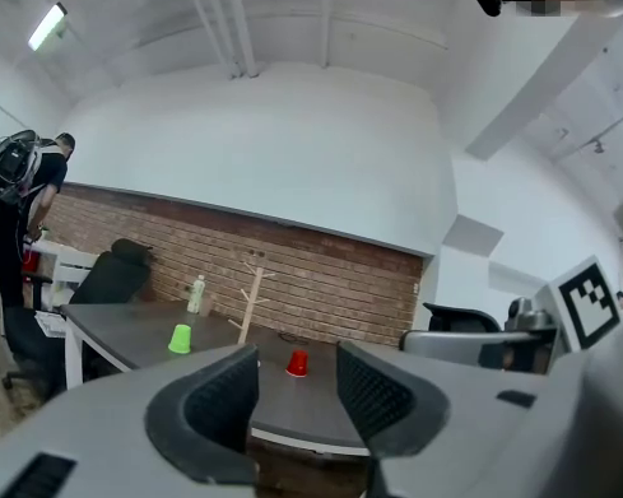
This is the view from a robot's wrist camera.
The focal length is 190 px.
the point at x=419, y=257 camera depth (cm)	124.2
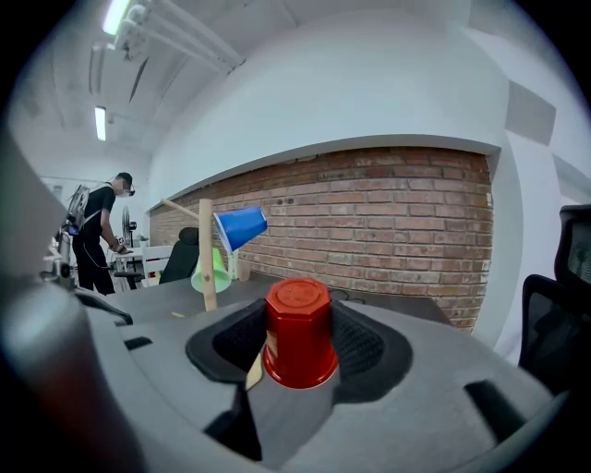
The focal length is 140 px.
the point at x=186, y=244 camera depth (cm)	105.2
